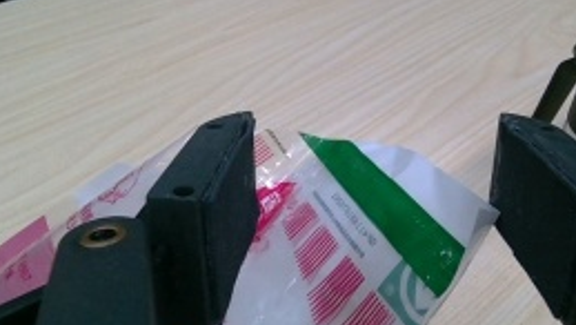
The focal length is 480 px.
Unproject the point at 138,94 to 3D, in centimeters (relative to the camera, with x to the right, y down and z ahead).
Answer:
(-9.8, -4.6, 33.6)

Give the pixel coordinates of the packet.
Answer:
(363, 230)

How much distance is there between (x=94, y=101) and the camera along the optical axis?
1.100 feet

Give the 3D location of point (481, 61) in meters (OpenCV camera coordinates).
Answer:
(0.141, -0.074, 0.336)

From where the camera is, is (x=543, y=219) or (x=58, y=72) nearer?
(x=543, y=219)

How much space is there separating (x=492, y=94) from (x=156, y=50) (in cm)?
24.6

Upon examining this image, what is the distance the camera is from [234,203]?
9.0 cm

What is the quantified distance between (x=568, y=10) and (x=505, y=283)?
0.284m

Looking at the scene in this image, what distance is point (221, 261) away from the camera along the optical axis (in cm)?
8.3

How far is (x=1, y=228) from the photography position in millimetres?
264

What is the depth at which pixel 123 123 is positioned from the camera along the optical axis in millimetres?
315

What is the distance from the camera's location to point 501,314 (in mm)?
203

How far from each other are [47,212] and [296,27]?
0.725 feet

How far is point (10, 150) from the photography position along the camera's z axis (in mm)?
306

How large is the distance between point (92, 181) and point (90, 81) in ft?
0.328

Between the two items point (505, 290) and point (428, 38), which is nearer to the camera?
point (505, 290)

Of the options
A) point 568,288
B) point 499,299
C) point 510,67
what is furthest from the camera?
point 510,67

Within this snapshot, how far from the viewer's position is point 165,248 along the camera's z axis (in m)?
0.078
